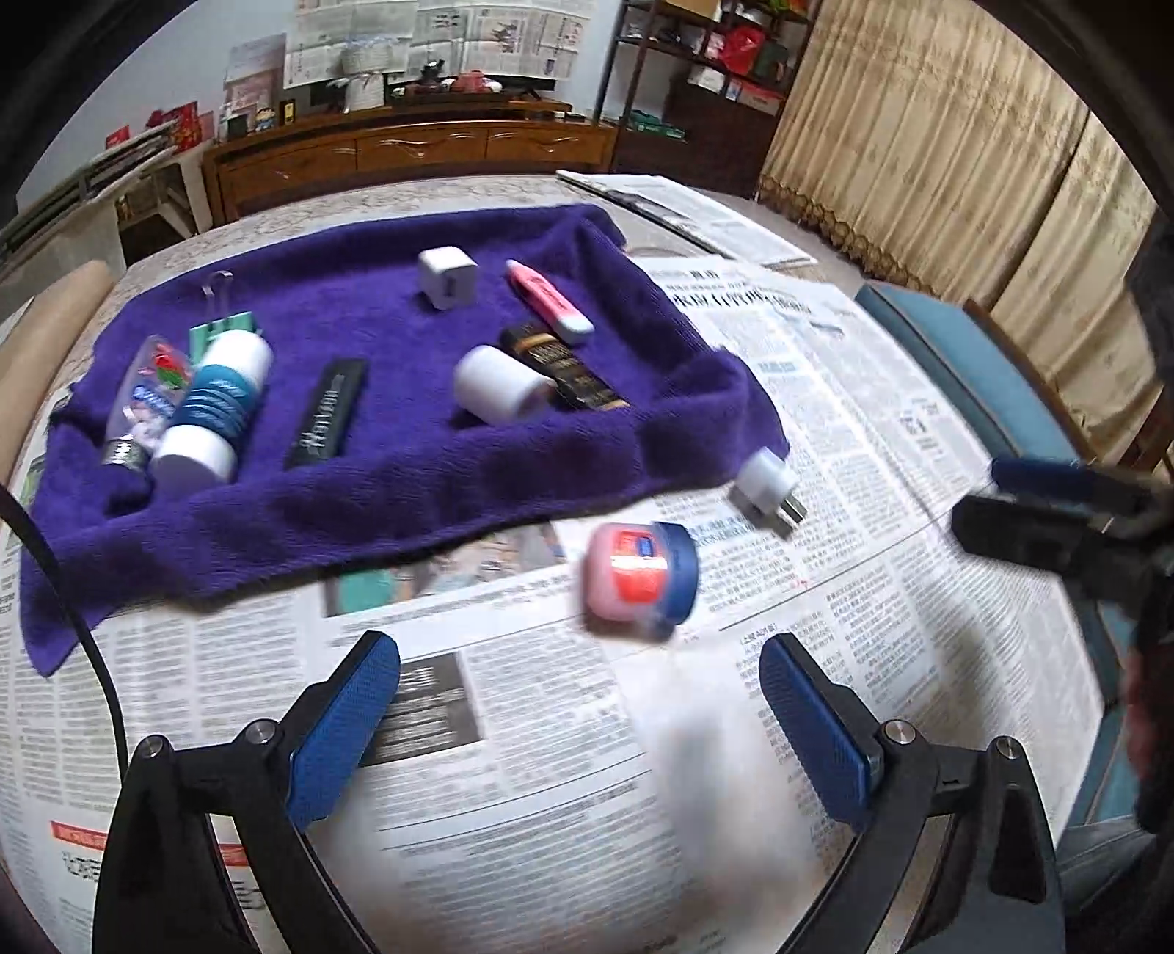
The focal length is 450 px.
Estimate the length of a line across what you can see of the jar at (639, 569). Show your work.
Actual size ≈ 3.9 cm
Opposite edges: (639, 525), (639, 638)
Apparent size = 638 - 525 = 113 px
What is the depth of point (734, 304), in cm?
29.4
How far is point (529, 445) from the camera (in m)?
0.14
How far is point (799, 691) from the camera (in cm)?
8.6
